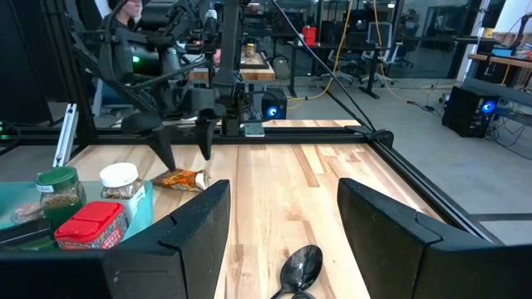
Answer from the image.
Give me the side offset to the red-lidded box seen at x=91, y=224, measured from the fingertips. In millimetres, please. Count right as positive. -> -210
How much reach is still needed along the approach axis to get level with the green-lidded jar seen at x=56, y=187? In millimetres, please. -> 205
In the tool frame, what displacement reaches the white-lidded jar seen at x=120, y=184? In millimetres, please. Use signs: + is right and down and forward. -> (-202, 113, 222)
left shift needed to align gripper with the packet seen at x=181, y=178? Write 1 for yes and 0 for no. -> 1
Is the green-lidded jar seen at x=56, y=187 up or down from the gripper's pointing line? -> down
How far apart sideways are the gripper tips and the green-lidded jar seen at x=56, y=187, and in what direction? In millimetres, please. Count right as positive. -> -275
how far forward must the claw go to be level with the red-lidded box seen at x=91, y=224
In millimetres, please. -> 162
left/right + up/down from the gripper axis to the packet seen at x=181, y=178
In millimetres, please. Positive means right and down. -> (-170, 177)
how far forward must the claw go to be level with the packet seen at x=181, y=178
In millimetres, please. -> 367
